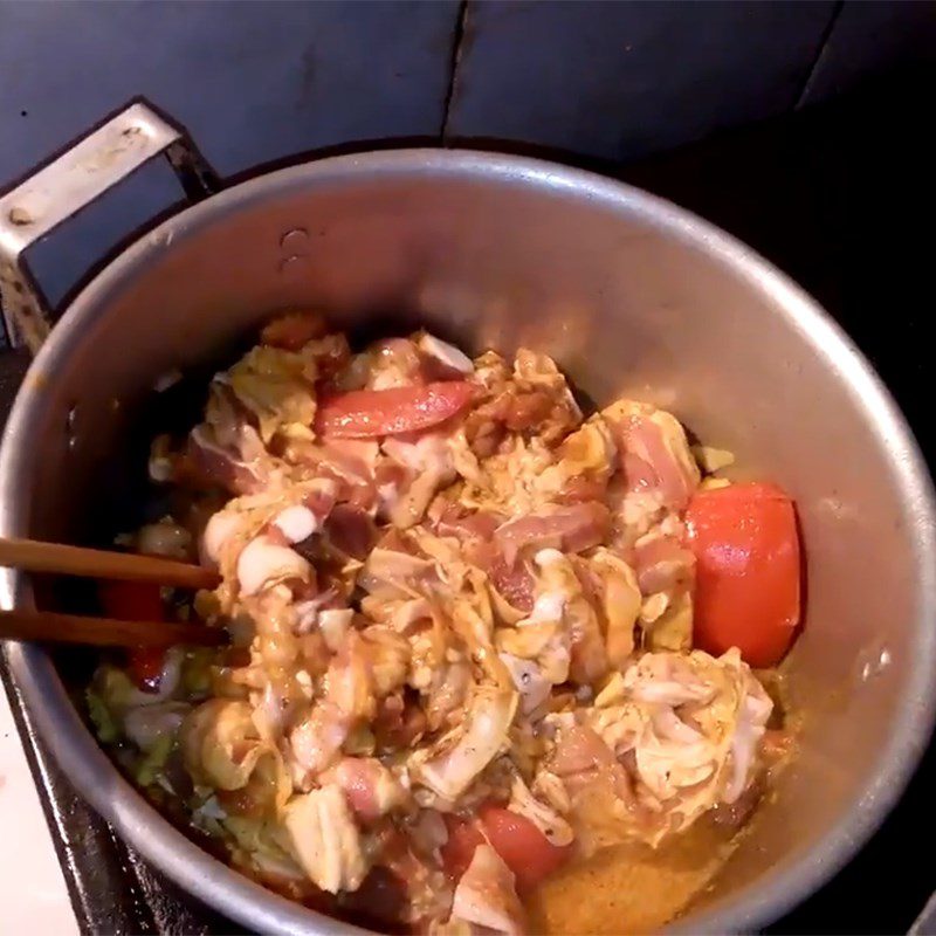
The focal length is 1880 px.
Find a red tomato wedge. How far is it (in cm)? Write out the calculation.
Position in the image: (744, 570)
Opposite edges: (740, 486), (754, 666)
Apparent span = √((754 - 740)² + (666 - 486)²) = 181 px
Physical span ≈ 5.0 cm
Distance = focal length · physical span / apparent span = 1880 · 5.0 / 181 = 51.9 cm
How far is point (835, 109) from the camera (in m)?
0.618
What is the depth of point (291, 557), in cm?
47.9
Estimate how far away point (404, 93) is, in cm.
54.5
